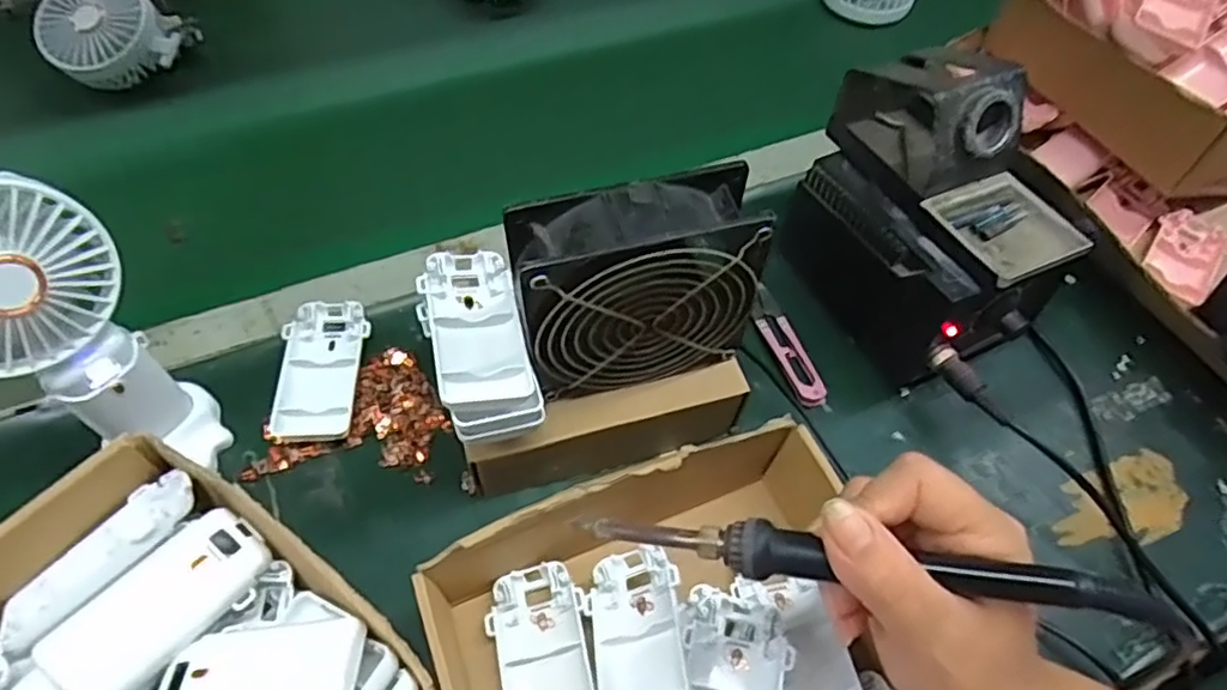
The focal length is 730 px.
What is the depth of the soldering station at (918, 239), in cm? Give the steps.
Edges: (856, 69), (970, 357)
Actual size ≈ 19.8 cm
Size in pixels = √((970 - 856)² + (357 - 69)²) = 310 px
Distance from the camera = focal length · actual size / size in pixels = 730 · 19.8 / 310 = 46.6 cm
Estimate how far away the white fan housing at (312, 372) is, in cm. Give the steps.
Edges: (331, 302), (309, 442)
Actual size ≈ 8.9 cm
Size in pixels = √((331 - 309)² + (442 - 302)²) = 142 px
Distance from the camera = focal length · actual size / size in pixels = 730 · 8.9 / 142 = 45.8 cm
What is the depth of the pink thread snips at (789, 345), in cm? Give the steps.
Edges: (756, 288), (826, 402)
Actual size ≈ 9.1 cm
Size in pixels = √((826 - 756)² + (402 - 288)²) = 134 px
Distance from the camera = focal length · actual size / size in pixels = 730 · 9.1 / 134 = 49.6 cm
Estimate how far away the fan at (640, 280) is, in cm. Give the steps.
Edges: (514, 282), (774, 228)
Actual size ≈ 13.6 cm
Size in pixels = √((774 - 514)² + (282 - 228)²) = 266 px
Distance from the camera = focal length · actual size / size in pixels = 730 · 13.6 / 266 = 37.3 cm
